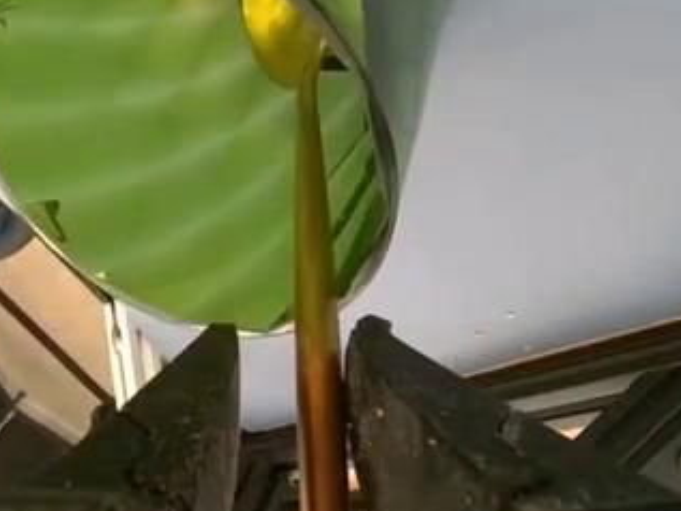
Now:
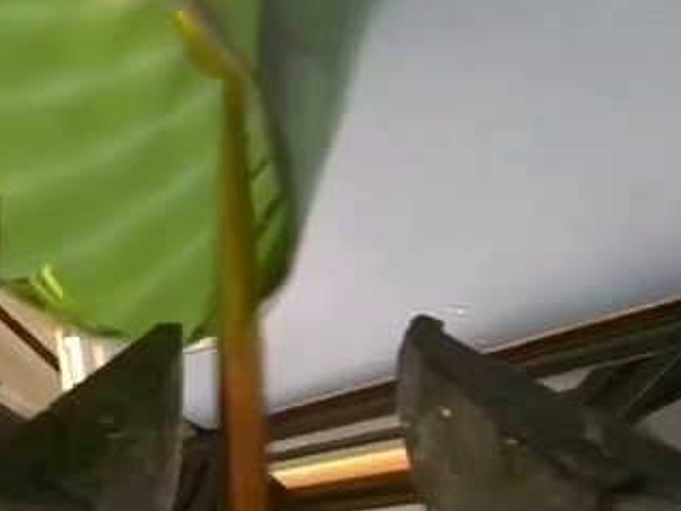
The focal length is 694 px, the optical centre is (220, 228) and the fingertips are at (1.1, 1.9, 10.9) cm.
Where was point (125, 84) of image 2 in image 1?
[203, 94]
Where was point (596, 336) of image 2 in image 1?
[644, 341]
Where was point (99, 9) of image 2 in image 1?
[182, 23]
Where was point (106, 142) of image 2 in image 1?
[184, 148]
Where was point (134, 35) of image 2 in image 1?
[212, 47]
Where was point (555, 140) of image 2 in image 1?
[612, 150]
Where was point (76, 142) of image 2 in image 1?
[156, 148]
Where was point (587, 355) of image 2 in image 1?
[636, 360]
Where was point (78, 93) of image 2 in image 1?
[164, 100]
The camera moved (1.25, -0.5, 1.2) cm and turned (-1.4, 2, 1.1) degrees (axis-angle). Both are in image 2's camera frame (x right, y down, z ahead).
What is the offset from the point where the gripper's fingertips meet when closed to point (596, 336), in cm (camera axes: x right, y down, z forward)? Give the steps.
Same point in image 1: (644, 341)
Lens distortion: small
With the camera's turn undone = (644, 341) rotated by (1.4, -2, -1.1) degrees = (612, 314)
Parallax in y = 314 - 336 = -22 px
Pixels from centre = 314 - 228 = 86 px
Depth = (focal length * move down - pixels from centre * move ahead) / parallax = (694 * (-0.5) - 86 * 1.2) / (-22) = (-347 - 103.2) / (-22) = -450.2 / (-22) = 20.5 cm
Right of the camera = (x - centre x) * depth / focal length = (596 - 220) * 20.5 / 694 = 11.1 cm
Down from the camera = (y - centre y) * depth / focal length = (336 - 228) * 20.5 / 694 = 3.2 cm
Offset = (right, down, depth) - fingertips = (11.1, 3.2, 20.5) - (1.1, 1.9, 10.9) = (10.0, 1.3, 9.6) cm
Would closing now pinch that exact spot? no
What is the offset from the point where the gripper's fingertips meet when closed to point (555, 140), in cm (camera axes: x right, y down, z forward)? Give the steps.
Same point in image 1: (612, 150)
Lens distortion: small, but the point shifts too little to triangulate reliably
Depth by eye ~ 18.7 cm
Right of the camera = (x - centre x) * depth / focal length = (555 - 220) * 18.7 / 694 = 9.0 cm
Down from the camera = (y - centre y) * depth / focal length = (140 - 228) * 18.7 / 694 = -2.4 cm
Offset = (right, down, depth) - fingertips = (9.0, -2.4, 18.7) - (1.1, 1.9, 10.9) = (7.9, -4.3, 7.8) cm
Would closing now pinch that exact spot? no
